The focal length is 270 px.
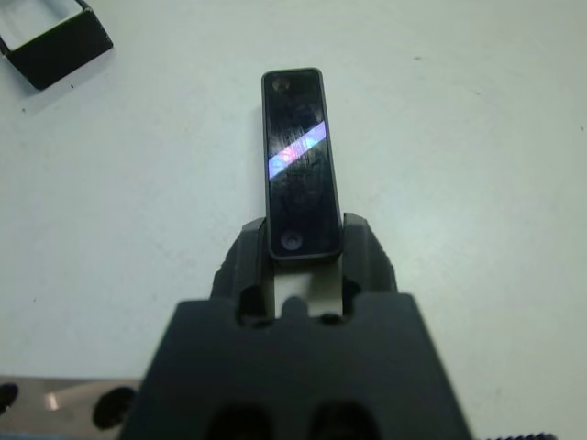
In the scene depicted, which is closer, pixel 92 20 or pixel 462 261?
pixel 462 261

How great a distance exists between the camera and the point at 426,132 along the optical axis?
0.132 meters

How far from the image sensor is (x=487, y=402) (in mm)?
92

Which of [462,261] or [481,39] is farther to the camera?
[481,39]

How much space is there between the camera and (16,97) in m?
0.143

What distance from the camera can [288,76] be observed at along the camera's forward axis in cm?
11.7

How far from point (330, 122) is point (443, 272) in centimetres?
8.6

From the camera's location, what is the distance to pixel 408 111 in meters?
0.136

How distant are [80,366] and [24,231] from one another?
0.218ft

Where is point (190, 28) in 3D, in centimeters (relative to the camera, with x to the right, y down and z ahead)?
(-6.6, -12.1, 15.8)

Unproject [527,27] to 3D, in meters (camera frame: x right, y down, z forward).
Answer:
(0.137, -0.126, 0.159)

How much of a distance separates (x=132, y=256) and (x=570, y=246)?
183mm

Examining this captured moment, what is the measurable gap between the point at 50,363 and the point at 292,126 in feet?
0.425

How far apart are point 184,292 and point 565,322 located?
0.147 meters

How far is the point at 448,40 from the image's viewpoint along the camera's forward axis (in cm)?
15.3

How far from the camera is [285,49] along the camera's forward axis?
15.1 centimetres

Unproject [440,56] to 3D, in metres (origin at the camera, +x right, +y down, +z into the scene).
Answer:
(0.076, -0.099, 0.149)

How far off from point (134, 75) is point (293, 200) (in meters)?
0.122

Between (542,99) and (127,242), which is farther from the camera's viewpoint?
(542,99)

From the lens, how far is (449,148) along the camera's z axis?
0.129 m

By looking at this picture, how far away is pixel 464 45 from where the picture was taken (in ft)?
0.499
